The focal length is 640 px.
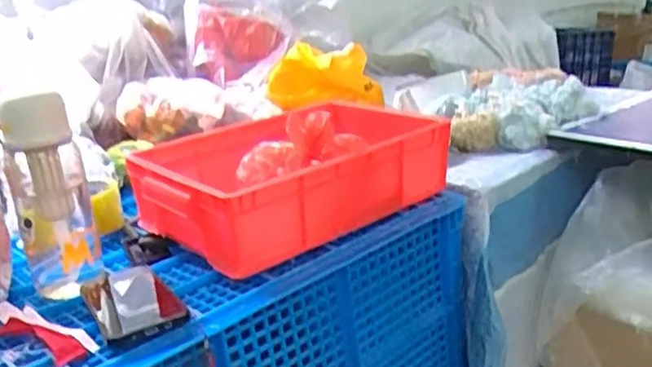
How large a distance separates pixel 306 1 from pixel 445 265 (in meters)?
0.705

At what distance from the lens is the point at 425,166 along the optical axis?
32.02 inches

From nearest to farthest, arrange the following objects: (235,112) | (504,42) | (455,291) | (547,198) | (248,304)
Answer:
(248,304) → (455,291) → (547,198) → (235,112) → (504,42)

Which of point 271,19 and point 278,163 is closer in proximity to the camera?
point 278,163

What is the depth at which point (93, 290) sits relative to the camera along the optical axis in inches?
28.66

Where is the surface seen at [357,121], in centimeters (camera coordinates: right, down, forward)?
(4.4, -8.6, 89.7)

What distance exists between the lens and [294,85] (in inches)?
46.18

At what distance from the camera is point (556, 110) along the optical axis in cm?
105.1

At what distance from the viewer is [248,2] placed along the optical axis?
1329 millimetres

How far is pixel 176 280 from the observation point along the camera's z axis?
29.03 inches

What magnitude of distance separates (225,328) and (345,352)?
0.589ft

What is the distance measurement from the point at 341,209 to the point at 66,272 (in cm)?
31.1

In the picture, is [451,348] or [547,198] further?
[547,198]

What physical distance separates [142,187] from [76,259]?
10.8 centimetres

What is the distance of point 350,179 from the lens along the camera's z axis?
716 millimetres

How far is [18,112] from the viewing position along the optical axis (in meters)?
0.663

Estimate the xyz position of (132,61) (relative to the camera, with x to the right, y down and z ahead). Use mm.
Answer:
(-368, -232, 1226)

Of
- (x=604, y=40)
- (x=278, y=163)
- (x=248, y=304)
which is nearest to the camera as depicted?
(x=248, y=304)

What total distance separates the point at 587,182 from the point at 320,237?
0.536m

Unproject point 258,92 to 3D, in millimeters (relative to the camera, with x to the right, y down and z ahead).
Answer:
(-129, -175, 1239)

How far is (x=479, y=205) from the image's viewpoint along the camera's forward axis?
0.889m

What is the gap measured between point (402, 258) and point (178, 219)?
274mm

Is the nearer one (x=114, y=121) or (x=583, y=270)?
(x=583, y=270)
